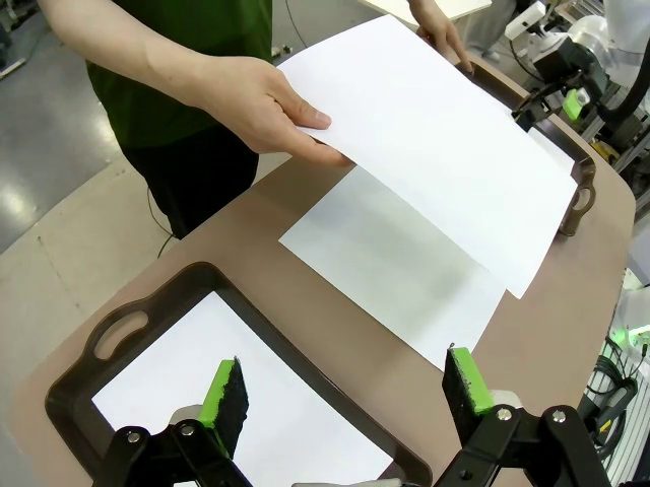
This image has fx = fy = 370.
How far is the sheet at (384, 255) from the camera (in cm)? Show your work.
Actual size ≈ 29.5 cm
Endpoints: (318, 203), (482, 333)
Size in the image = √((482 - 318)² + (333 - 203)²) = 209 px
Depth = focal length × actual size / size in the image = 370 × 29.5 / 209 = 52.2 cm
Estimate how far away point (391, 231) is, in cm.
51.6
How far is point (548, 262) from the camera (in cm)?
54.2
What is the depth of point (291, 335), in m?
0.431
